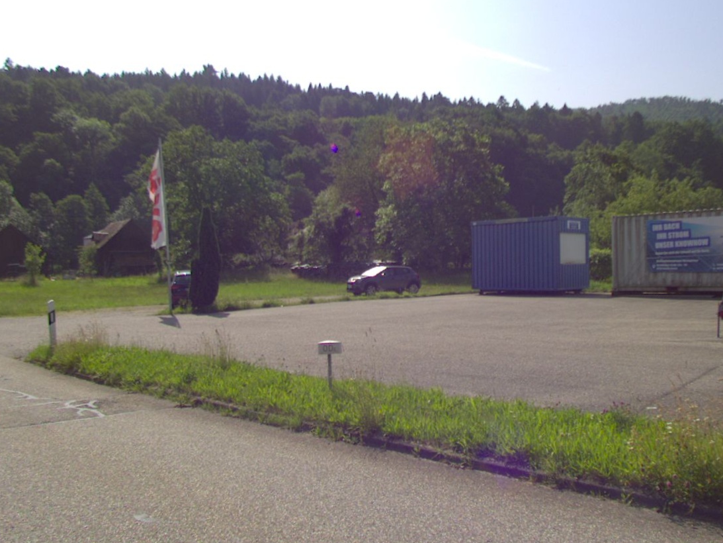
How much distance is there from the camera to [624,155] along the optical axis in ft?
211

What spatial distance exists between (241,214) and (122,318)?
5138cm

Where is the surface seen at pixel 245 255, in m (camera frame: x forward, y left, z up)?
(71.46, 12.50, 1.67)

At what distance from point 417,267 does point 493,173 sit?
10.7 m

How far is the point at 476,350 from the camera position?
442 inches

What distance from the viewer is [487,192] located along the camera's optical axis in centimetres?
4899

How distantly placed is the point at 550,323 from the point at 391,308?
7.35 m

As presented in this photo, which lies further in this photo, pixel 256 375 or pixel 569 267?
pixel 569 267

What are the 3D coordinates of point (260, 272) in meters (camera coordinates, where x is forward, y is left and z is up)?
(71.55, 10.75, -0.06)

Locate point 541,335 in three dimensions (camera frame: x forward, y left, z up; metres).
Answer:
(13.00, -3.58, -1.23)

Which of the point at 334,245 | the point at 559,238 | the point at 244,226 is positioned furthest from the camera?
the point at 244,226

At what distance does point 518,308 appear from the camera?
63.3ft

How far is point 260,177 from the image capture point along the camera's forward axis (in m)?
77.0

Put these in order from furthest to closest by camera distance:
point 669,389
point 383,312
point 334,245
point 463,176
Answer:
1. point 334,245
2. point 463,176
3. point 383,312
4. point 669,389

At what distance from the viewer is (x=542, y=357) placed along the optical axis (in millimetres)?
10086

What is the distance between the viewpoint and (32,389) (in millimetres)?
10412

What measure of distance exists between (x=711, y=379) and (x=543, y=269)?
56.0 ft

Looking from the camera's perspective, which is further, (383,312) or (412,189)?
(412,189)

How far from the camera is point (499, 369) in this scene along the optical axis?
9442mm

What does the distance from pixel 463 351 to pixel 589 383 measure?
305 centimetres

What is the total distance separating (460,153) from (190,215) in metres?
36.0

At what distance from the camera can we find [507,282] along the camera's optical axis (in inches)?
1027
